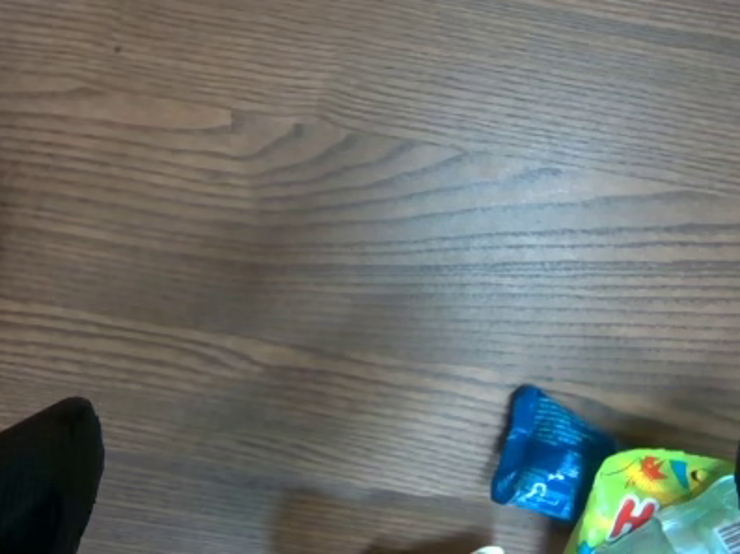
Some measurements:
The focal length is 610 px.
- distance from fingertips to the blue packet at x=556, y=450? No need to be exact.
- 24 centimeters
